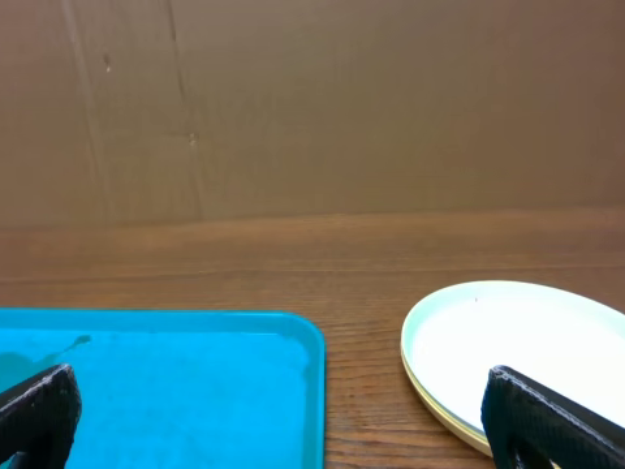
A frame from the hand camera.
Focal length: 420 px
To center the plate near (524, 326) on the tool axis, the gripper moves 8.3 inches right and 6.1 inches down.
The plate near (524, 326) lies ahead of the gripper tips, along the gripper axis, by 9.0 inches.
